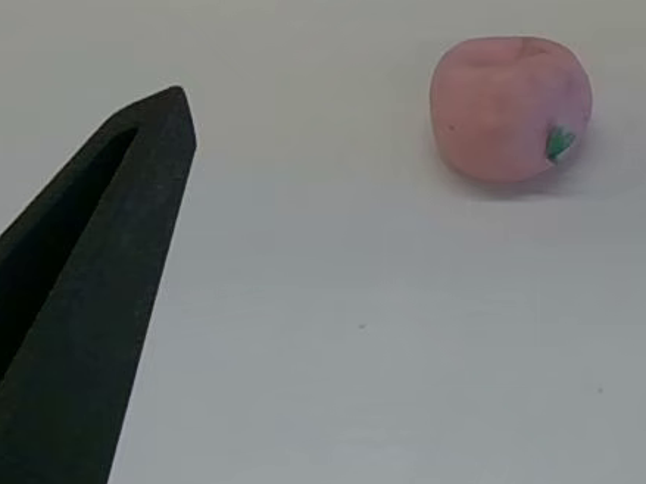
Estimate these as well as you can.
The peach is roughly 0.063 m across.
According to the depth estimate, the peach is 0.362 m from the camera.
